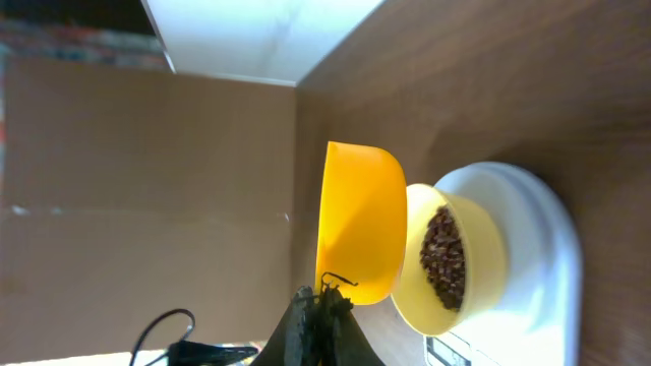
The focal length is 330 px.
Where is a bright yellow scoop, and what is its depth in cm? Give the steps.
Position in the image: (362, 218)
Opposite edges: (355, 303), (370, 146)
Apparent size = sqrt((370 - 355)^2 + (303 - 146)^2) = 158 px
Actual size: about 6.3 cm
Distance = focal length * actual size / apparent size = 330 * 6.3 / 158 = 13.2 cm
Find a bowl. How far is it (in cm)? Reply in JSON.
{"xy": [428, 316], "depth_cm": 27.8}
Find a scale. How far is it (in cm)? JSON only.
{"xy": [523, 333], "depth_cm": 24.0}
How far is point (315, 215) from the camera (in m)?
0.811
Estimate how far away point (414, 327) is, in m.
0.269
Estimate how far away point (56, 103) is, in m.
0.873
